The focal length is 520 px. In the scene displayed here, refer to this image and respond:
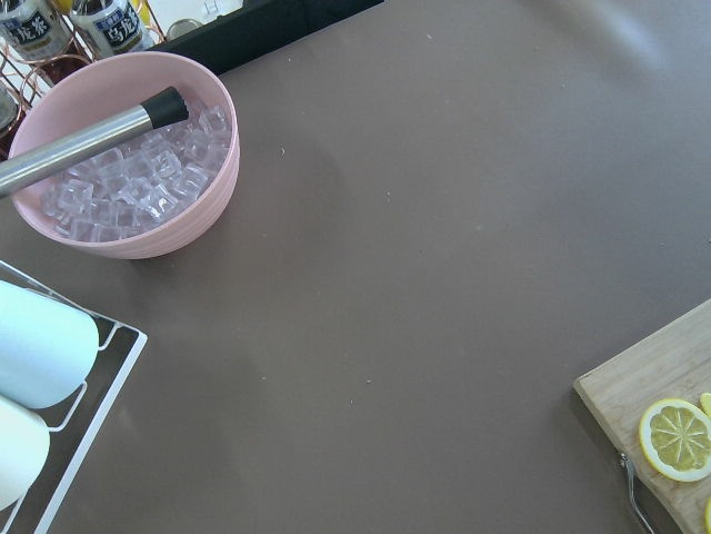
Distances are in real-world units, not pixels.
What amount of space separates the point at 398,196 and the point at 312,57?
0.207 metres

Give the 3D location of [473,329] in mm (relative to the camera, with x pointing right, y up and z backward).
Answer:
(102, -52, -450)

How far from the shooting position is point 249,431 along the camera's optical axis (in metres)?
0.429

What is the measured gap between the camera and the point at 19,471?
335mm

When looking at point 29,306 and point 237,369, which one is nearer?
point 29,306

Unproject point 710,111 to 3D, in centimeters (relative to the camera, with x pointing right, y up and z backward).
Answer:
(36.0, 16.1, -52.2)

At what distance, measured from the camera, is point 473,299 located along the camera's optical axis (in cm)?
46.1

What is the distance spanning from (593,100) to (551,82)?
47 millimetres

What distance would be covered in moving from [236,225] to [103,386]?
18.7 centimetres

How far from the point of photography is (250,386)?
0.444 m

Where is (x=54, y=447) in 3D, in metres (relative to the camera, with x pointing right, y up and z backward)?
(-0.253, -0.149, -0.432)

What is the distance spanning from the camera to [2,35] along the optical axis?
0.556 m

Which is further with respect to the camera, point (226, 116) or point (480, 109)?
point (480, 109)

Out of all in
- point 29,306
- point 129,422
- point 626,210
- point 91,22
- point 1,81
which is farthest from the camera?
point 1,81

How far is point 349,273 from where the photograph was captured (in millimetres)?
479

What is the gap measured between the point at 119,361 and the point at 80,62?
37.1 cm

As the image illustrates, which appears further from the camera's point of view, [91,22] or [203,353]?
[91,22]

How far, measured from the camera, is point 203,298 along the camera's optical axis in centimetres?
47.9

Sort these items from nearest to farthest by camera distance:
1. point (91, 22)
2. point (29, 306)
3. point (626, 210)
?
point (29, 306) < point (626, 210) < point (91, 22)

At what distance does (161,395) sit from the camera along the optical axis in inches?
17.57

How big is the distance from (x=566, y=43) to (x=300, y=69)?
0.970 feet

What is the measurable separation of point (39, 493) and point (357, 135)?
0.432 meters

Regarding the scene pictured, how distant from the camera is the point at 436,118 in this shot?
54.2 centimetres
